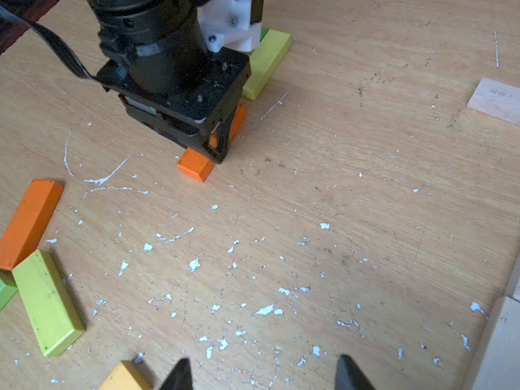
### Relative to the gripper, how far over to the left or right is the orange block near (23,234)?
22.7 centimetres to the left

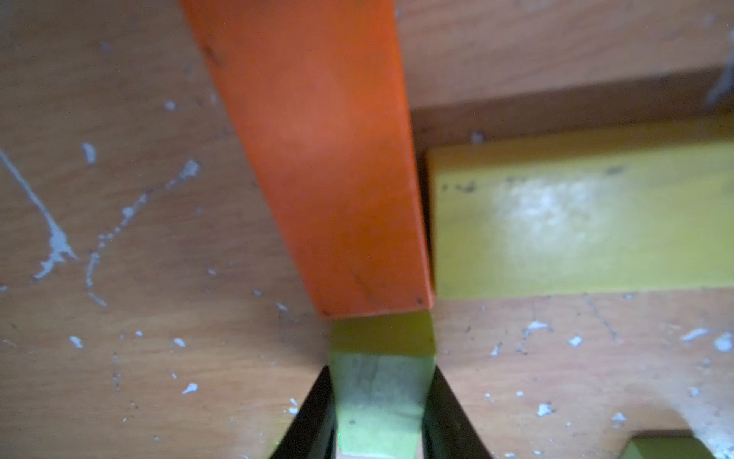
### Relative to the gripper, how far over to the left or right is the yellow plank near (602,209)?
4.3 centimetres to the right

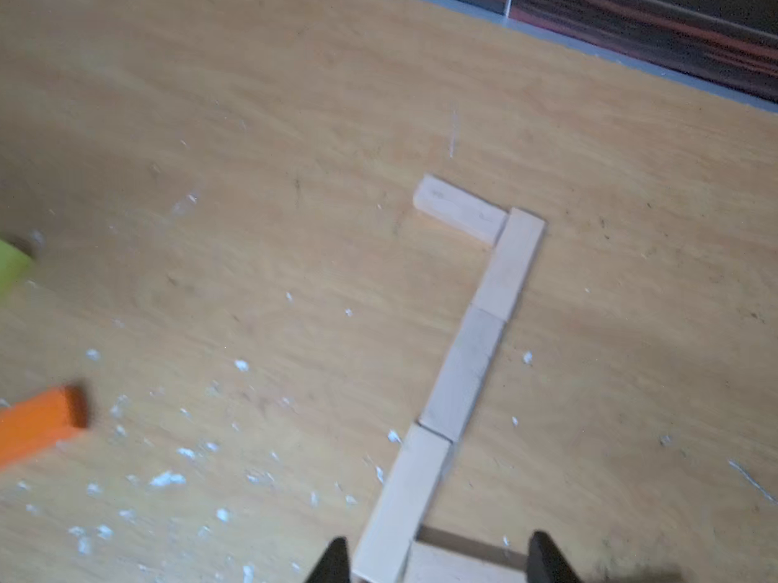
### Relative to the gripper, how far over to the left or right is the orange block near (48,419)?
24.4 centimetres to the left

